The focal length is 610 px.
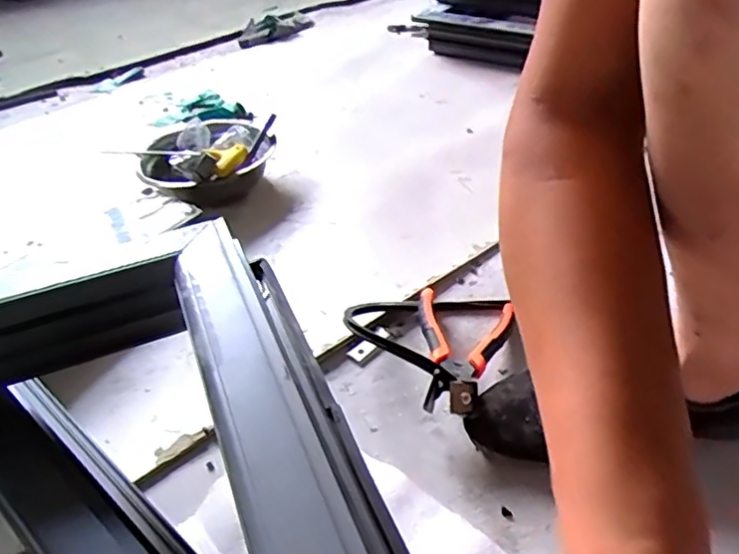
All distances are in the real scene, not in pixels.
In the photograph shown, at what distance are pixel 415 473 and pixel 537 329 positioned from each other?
0.25 meters

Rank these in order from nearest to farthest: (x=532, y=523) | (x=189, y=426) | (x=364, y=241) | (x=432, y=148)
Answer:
(x=532, y=523) < (x=189, y=426) < (x=364, y=241) < (x=432, y=148)

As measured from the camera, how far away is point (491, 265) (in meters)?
0.68

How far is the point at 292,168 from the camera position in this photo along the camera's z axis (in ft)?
2.83

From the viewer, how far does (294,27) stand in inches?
54.27

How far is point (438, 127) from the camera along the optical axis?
959 millimetres

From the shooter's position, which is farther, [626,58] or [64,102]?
[64,102]

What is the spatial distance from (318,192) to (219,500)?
45.4 centimetres

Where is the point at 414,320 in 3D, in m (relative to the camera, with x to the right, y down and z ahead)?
(0.046, 0.044, 0.621)

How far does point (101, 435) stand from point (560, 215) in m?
0.43

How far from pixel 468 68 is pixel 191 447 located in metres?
0.89

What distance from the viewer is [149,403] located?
0.55m

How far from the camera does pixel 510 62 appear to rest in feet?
3.78

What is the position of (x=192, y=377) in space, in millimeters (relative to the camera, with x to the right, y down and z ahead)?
(-164, 93, 569)

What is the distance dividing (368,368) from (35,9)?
5.641 feet

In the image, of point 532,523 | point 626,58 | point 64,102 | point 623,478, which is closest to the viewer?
point 623,478

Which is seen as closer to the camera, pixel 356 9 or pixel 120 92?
pixel 120 92

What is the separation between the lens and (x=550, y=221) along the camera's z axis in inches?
11.23

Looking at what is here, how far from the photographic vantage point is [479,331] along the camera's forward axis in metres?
0.60

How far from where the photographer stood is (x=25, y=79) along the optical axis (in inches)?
49.09

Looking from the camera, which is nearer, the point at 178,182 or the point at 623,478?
the point at 623,478

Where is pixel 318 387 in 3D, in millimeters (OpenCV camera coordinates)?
(-31, 66, 369)

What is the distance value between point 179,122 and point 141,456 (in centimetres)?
68.4
